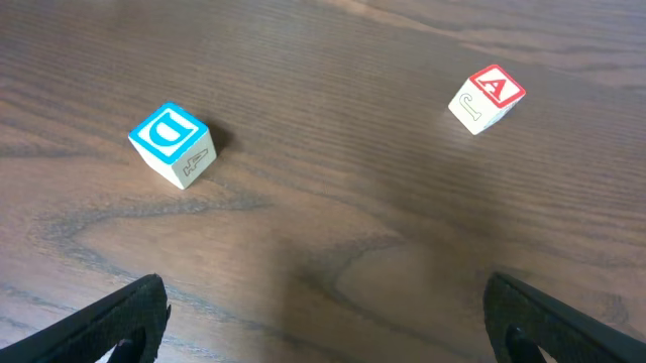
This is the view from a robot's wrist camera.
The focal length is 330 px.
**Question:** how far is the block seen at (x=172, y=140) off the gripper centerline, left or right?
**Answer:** 7.6 cm to the left

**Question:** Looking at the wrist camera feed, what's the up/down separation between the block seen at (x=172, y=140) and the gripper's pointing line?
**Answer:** 2.1 cm up

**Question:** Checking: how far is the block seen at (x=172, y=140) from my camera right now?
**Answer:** 16.6 cm

